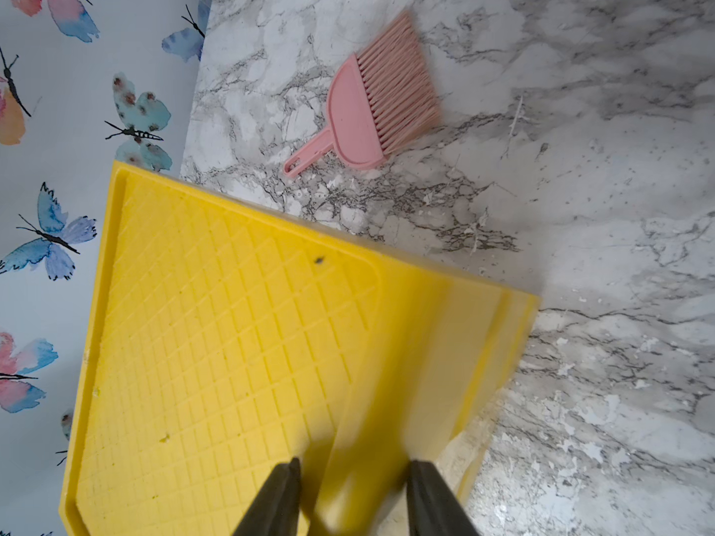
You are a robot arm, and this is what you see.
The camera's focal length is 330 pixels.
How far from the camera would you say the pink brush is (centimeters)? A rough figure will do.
Approx. 33 centimetres
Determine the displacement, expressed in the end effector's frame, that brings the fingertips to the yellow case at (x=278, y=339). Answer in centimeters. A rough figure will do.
Left: 2 centimetres, up: 3 centimetres, forward: 2 centimetres
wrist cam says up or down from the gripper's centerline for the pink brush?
Up
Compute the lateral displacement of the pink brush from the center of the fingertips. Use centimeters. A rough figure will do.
Right: 3 centimetres
